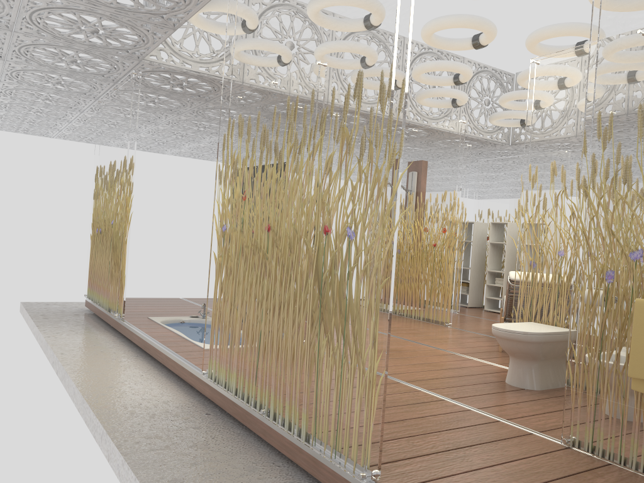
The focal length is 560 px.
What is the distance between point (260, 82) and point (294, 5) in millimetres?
480

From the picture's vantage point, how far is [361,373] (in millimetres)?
2278

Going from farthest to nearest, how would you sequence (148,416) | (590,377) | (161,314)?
(161,314)
(148,416)
(590,377)

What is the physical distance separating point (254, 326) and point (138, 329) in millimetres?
2633

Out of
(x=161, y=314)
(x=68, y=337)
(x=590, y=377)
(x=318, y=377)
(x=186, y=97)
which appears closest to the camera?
(x=318, y=377)

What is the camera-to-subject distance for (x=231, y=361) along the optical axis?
336 centimetres

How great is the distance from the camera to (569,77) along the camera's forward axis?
4355 mm

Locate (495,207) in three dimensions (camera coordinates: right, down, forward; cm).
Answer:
(298, -58, 957)

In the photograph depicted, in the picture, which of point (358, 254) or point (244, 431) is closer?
point (358, 254)

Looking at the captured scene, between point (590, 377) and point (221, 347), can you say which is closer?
point (590, 377)

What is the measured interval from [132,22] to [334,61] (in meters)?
3.20

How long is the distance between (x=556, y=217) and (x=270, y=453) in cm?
287

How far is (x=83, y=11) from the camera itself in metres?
4.80

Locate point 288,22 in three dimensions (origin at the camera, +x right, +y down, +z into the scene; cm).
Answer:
(-18, -117, 299)

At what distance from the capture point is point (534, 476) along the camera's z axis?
96.3 inches

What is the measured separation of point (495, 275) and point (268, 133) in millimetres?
7066

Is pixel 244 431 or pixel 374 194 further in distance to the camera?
pixel 244 431

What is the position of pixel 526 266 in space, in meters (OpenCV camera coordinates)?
(1.68, 0.20, 4.59)

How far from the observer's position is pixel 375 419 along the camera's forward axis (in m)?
2.30

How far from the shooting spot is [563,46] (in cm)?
563

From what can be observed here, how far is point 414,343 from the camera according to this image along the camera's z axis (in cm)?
560

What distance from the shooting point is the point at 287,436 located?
9.13ft

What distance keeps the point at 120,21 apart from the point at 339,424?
4225mm
